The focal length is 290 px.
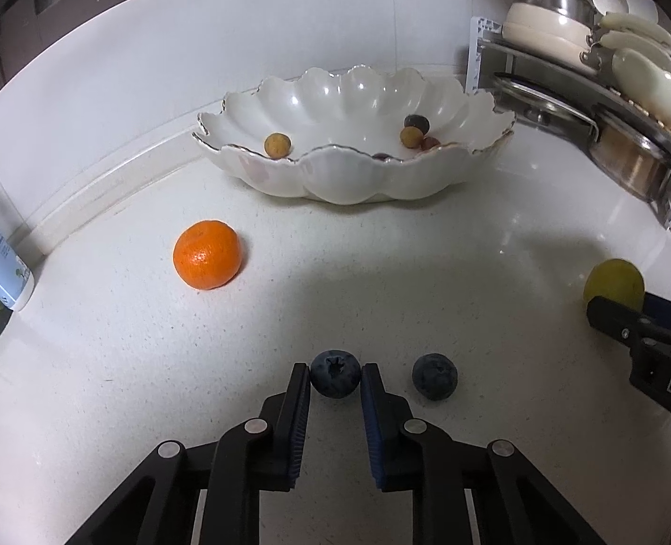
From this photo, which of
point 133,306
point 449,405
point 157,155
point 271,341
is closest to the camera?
point 449,405

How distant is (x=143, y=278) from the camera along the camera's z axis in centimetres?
19.2

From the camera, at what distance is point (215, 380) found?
0.14 meters

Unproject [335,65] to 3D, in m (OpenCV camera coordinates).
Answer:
(0.000, -0.291, 0.330)

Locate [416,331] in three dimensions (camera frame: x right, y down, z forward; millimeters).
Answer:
(43, 31, 146)

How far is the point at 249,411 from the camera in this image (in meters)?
0.12

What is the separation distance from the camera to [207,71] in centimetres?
26.0

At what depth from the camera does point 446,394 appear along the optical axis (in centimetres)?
11.5

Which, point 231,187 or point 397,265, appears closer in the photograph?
point 397,265

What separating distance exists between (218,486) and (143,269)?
0.21m

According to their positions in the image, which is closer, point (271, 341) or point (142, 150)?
point (271, 341)

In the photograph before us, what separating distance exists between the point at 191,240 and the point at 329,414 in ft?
0.41

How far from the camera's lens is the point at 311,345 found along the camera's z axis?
0.15 meters

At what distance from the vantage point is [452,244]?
185 mm

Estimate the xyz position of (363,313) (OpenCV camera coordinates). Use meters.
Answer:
(0.015, 0.022, 0.156)

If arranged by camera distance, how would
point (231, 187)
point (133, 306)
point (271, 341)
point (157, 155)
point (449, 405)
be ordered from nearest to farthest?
point (449, 405) → point (271, 341) → point (133, 306) → point (231, 187) → point (157, 155)

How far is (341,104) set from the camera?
318 millimetres

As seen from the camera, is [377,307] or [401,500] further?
[377,307]

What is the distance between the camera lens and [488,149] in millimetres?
153

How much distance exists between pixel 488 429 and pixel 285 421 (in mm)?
98

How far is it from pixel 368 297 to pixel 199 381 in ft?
0.34

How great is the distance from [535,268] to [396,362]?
4.84 inches

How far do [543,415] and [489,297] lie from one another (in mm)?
77
